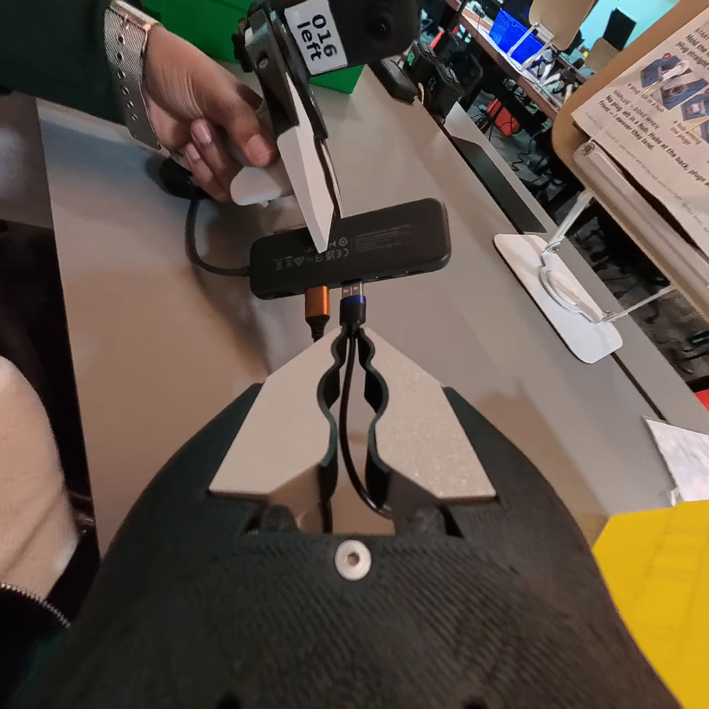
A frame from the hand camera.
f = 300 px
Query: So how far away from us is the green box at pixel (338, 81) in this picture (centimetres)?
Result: 44.6
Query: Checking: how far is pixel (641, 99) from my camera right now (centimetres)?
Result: 30.1
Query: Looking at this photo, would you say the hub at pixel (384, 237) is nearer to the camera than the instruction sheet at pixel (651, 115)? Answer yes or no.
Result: yes
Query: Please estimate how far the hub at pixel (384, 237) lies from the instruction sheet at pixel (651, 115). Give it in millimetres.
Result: 355
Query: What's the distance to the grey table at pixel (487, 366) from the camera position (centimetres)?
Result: 30.5
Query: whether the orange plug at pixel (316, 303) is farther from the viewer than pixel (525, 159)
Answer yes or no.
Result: no
